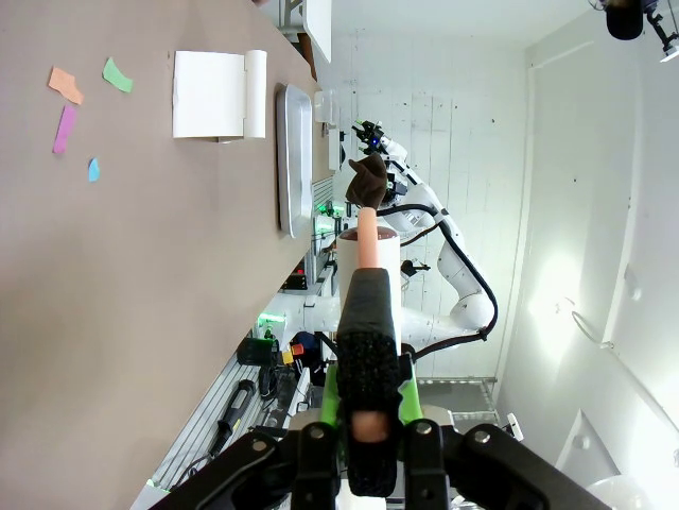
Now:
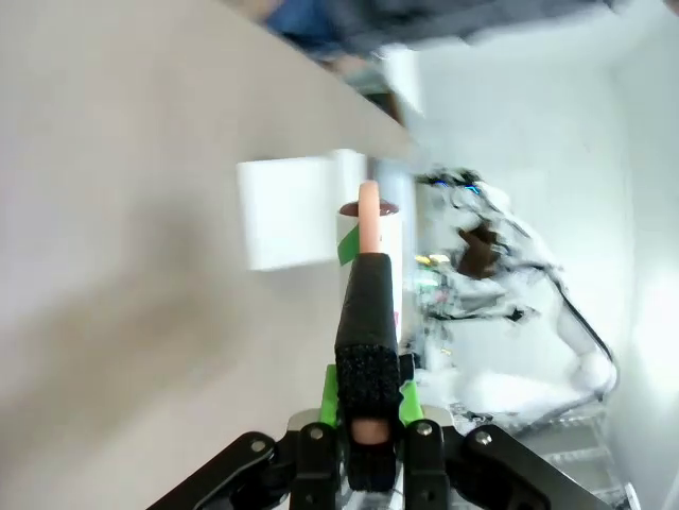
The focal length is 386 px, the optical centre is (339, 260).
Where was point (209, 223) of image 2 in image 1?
[147, 88]
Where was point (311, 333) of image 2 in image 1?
[213, 213]
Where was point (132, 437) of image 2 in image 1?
[63, 239]
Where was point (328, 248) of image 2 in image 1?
[237, 127]
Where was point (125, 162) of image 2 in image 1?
[100, 22]
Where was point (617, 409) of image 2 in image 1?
[505, 373]
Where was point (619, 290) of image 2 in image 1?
[512, 260]
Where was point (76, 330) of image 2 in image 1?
[42, 133]
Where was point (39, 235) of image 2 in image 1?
[35, 54]
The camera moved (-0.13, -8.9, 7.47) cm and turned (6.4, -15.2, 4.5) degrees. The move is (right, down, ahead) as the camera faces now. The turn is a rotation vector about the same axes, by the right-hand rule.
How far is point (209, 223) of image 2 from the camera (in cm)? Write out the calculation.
Match in image 1: (147, 88)
Lens distortion: too large to triangulate
Depth ≈ 30.4 cm
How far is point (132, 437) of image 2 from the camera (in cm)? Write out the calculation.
Match in image 1: (63, 239)
Lens distortion: too large to triangulate
Depth ≈ 21.0 cm
